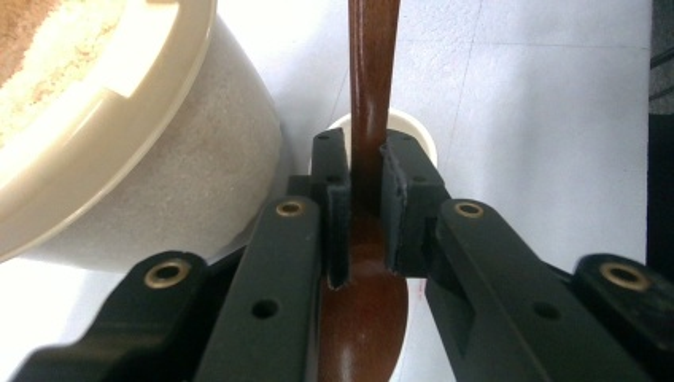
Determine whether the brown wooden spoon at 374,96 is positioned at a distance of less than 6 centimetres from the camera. nope
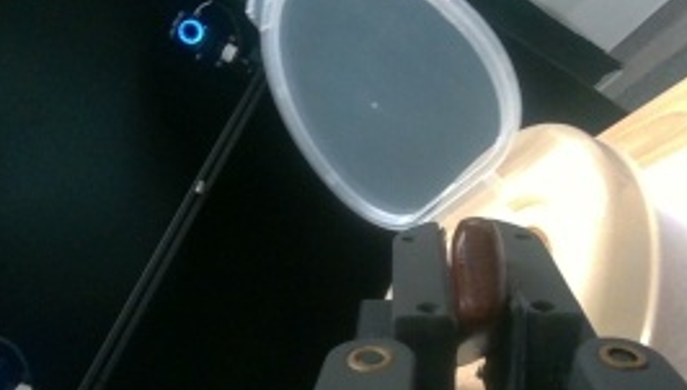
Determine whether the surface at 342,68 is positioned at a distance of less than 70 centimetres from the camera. yep
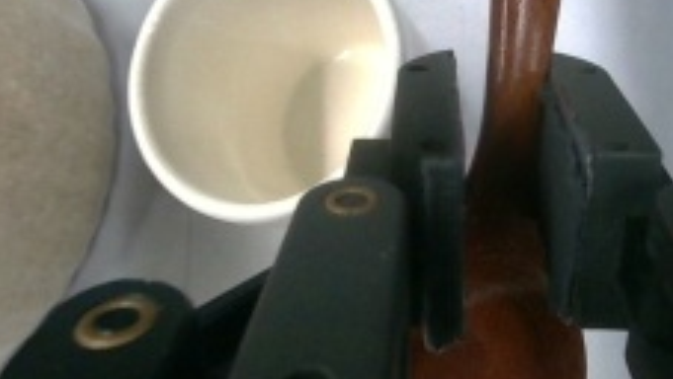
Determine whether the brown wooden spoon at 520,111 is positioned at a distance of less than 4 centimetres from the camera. nope
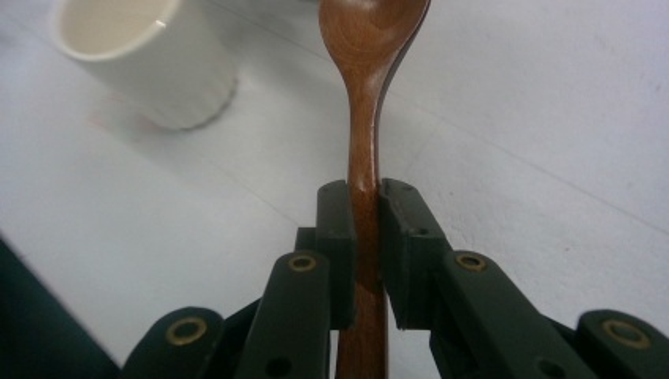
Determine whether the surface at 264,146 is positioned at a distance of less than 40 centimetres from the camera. yep
